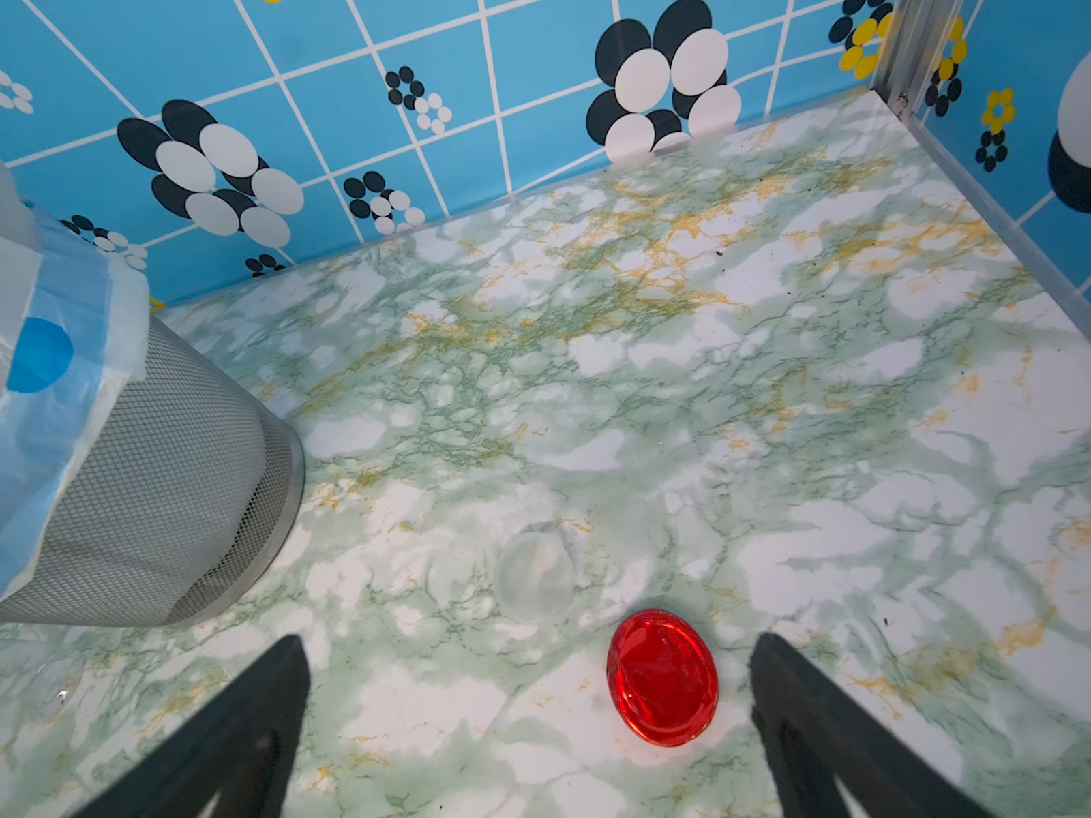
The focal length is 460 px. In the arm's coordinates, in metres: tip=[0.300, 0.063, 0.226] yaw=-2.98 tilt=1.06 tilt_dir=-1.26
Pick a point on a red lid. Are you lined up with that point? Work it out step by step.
Red lid: at (662, 671)
Going straight down, the gripper lands at: (611, 701)
Gap right in the image: about 0.031 m
Gap up in the image: about 0.014 m
Image right, in the arm's axes = (cos(yaw), sin(yaw)) = (cos(-2.98), sin(-2.98)) = (-0.987, -0.161)
Image up, in the arm's axes = (-sin(yaw), cos(yaw)) = (0.161, -0.987)
Move = gap right * image right + gap up * image up = 0.031 * (-0.987, -0.161) + 0.014 * (0.161, -0.987) = (-0.028, -0.019) m
Goal = tip + move = (0.300, 0.063) + (-0.028, -0.019) = (0.272, 0.044) m
Length of the move = sqrt((-0.028)^2 + (-0.019)^2) = 0.034 m
Lined up (within 0.02 m)? 0.034 >= 0.02, so no
